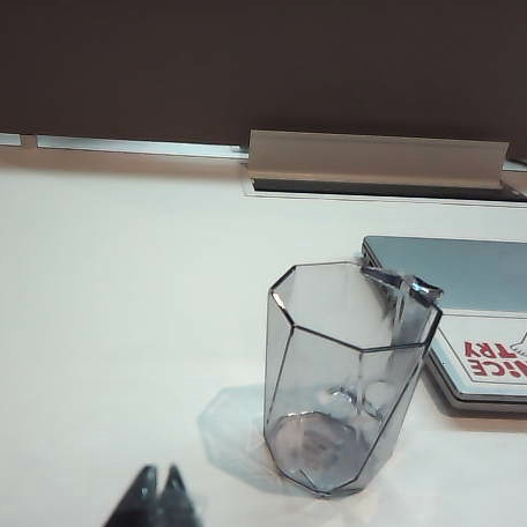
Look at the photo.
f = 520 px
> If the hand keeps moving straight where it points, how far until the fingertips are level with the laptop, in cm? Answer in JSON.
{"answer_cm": 23.3}
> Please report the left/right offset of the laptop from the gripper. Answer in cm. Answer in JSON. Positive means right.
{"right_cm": 20.7}
